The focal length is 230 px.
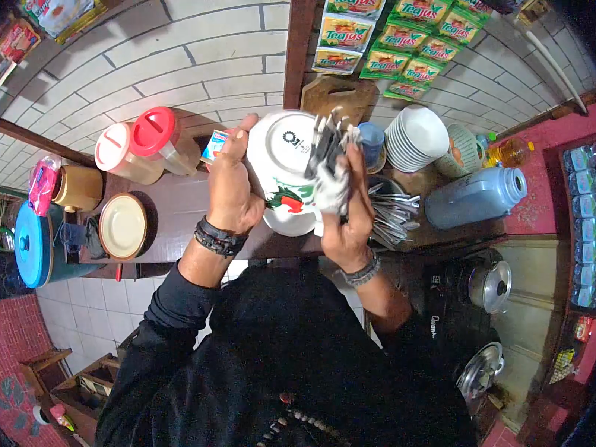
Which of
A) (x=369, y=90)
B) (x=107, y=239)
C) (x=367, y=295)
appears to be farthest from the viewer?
(x=107, y=239)

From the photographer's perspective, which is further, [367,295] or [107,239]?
[107,239]

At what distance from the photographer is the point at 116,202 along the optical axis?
562 millimetres

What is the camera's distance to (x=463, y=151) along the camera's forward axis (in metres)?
0.651

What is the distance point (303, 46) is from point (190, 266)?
0.395 metres

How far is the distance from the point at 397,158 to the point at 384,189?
0.101 m

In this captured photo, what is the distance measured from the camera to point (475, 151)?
2.006ft

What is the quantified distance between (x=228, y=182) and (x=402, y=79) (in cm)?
36.4

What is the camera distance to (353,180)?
0.901ft

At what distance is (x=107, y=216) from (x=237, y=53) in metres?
0.629

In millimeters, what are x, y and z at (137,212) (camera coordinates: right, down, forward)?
(-491, -38, 577)

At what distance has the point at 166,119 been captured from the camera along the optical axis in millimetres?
408

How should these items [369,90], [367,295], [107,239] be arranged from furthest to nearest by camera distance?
[107,239]
[369,90]
[367,295]

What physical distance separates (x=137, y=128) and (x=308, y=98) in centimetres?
39.5

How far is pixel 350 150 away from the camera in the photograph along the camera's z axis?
0.884ft

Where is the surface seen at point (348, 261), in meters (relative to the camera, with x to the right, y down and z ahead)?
(0.075, 0.056, 0.325)

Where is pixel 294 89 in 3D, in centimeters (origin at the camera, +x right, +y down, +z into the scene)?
(-0.3, -28.6, 42.9)

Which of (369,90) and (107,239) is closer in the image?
(369,90)

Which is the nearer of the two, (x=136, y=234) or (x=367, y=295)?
(x=367, y=295)

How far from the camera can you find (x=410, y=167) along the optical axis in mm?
591

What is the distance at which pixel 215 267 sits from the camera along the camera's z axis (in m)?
0.286

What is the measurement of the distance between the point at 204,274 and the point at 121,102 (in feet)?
1.485

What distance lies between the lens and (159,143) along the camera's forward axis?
42.3cm
